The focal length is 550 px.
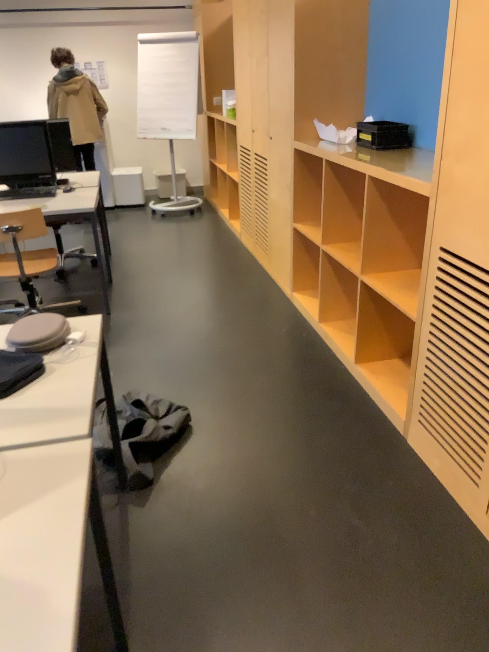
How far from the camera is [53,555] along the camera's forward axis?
0.92 metres

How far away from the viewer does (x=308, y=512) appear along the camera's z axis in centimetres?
197

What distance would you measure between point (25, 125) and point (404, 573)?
11.8 ft

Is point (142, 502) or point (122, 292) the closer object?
point (142, 502)

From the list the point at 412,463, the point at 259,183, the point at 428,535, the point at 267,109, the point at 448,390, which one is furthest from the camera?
the point at 259,183

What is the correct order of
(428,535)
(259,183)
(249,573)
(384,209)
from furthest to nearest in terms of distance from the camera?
(259,183) → (384,209) → (428,535) → (249,573)

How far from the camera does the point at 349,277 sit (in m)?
3.00

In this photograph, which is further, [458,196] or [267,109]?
[267,109]

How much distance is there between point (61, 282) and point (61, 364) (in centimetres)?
268

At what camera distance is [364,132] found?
2.90m

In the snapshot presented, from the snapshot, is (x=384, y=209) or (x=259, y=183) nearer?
(x=384, y=209)

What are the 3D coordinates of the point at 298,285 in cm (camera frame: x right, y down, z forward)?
(37, -23, 373)

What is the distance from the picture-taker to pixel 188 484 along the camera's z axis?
7.00 ft

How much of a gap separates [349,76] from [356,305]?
149 cm

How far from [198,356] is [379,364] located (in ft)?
3.26

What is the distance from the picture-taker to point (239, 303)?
378cm

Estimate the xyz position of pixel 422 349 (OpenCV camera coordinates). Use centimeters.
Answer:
(69, 11, 208)

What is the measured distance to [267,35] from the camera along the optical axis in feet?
12.0

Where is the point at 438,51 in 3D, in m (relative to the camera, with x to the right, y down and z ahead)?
(0.90, -1.24, 2.52)

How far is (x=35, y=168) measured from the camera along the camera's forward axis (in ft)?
12.7

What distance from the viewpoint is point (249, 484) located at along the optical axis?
6.96 ft

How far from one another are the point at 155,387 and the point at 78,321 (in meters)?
1.07

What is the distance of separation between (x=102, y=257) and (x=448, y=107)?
238 cm
